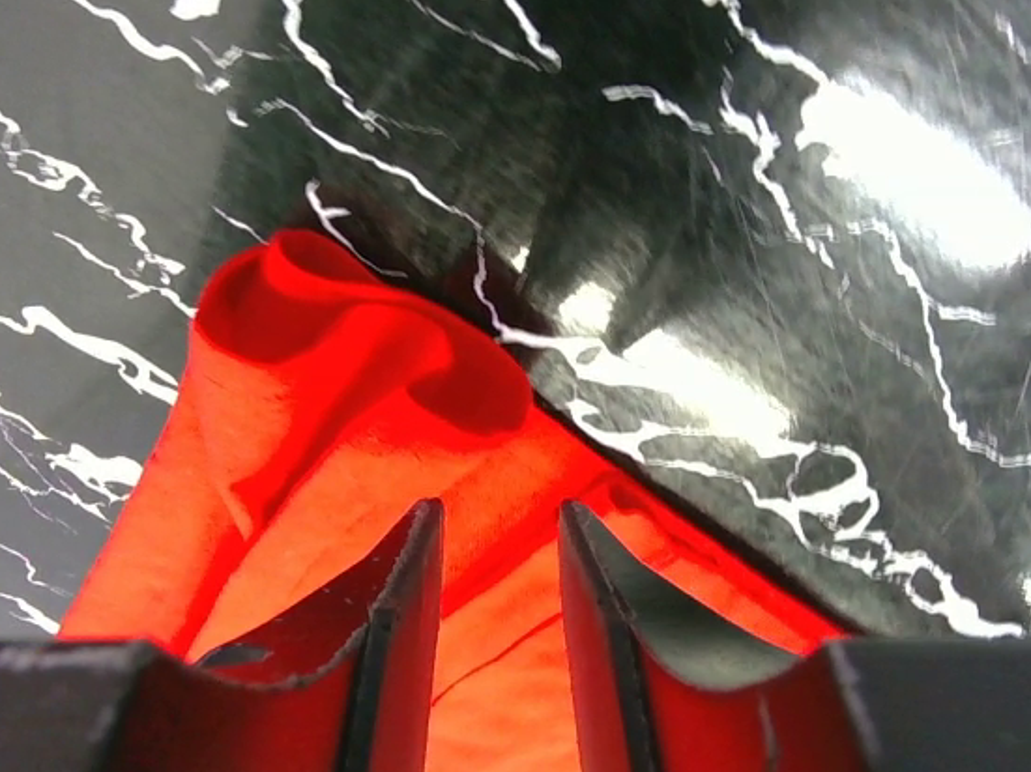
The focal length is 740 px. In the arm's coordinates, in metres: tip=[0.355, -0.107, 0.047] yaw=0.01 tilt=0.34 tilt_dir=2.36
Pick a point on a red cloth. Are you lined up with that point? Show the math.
Red cloth: at (343, 400)
Where the gripper would land: (535, 418)
Error right in the picture: about -0.038 m
Error up in the picture: about 0.013 m
Picture right, in the arm's axes = (cos(yaw), sin(yaw)) = (cos(0.01), sin(0.01)) = (1.000, 0.010)
Picture up, in the arm's axes = (-sin(yaw), cos(yaw)) = (-0.010, 1.000)
Move = error right * picture right + error up * picture up = -0.038 * (1.000, 0.010) + 0.013 * (-0.010, 1.000) = (-0.038, 0.013) m
Goal = tip + move = (0.355, -0.107) + (-0.038, 0.013) = (0.317, -0.094) m
Length of the move = sqrt((-0.038)^2 + 0.013^2) = 0.040 m
Lined up (within 0.02 m)? 0.040 >= 0.02, so no
